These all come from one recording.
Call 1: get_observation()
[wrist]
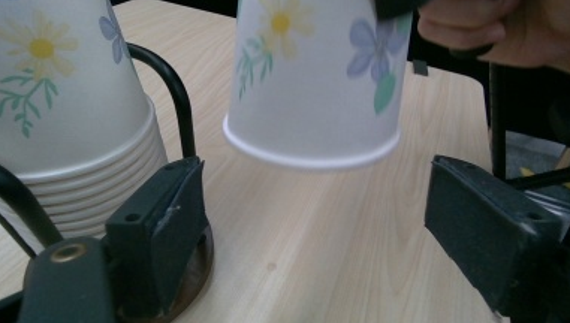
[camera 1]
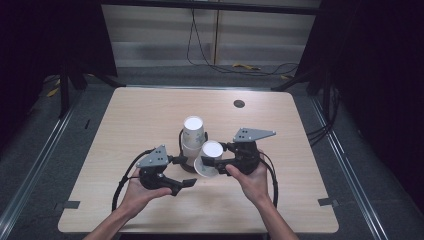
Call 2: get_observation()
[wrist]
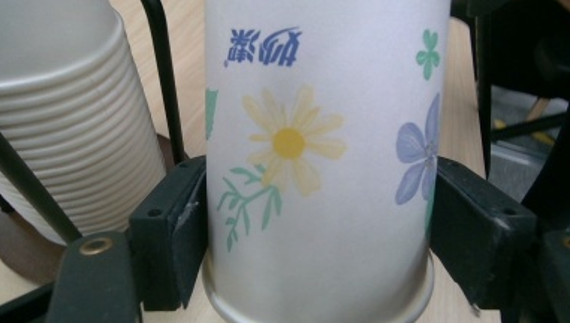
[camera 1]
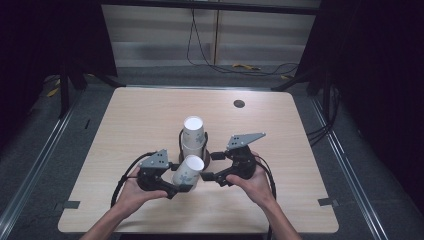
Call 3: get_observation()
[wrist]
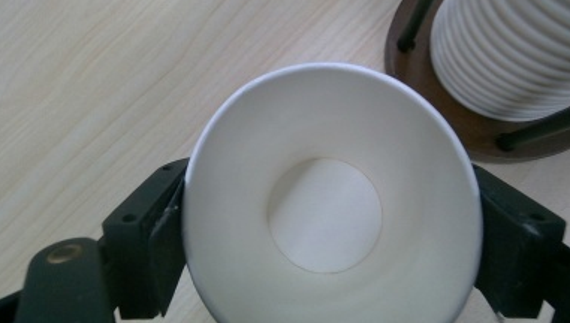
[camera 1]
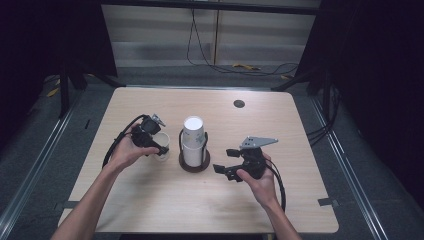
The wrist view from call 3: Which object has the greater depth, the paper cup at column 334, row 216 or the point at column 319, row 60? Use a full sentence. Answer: Comparing how far the paper cup at column 334, row 216 and the point at column 319, row 60 are from the camera, the farther is the point at column 319, row 60.
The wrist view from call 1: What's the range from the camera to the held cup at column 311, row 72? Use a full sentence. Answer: Looking through the camera, the held cup at column 311, row 72 is about 0.10m away.
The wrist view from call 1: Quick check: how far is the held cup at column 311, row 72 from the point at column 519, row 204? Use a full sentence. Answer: Measured in 3D, the distance from the held cup at column 311, row 72 to the point at column 519, row 204 is 0.06m.
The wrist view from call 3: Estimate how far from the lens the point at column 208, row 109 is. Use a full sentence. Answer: The photo places the point at column 208, row 109 at a depth of 0.17m.
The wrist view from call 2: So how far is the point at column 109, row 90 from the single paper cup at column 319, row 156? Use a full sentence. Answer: The point at column 109, row 90 and the single paper cup at column 319, row 156 sit about 0.10m from each other.
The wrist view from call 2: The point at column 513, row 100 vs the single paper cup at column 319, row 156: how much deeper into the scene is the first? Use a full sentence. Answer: The point at column 513, row 100 is more remote from the camera than the single paper cup at column 319, row 156 by 1.53m.
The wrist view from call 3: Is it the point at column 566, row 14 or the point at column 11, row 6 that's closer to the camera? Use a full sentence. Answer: Comparing how far the point at column 566, row 14 and the point at column 11, row 6 are from the camera, the nearer is the point at column 566, row 14.
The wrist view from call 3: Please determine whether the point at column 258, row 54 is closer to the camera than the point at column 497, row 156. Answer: No
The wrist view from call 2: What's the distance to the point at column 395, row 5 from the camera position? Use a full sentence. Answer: The distance between the lens and the point at column 395, row 5 is 0.05m.
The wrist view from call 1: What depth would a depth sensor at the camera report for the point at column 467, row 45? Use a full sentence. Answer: In camera coordinates, the point at column 467, row 45 has a depth of 0.18m.
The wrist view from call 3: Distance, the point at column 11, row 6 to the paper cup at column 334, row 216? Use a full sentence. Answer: The point at column 11, row 6 and the paper cup at column 334, row 216 sit about 0.22m from each other.
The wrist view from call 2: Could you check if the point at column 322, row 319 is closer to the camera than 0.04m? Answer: No
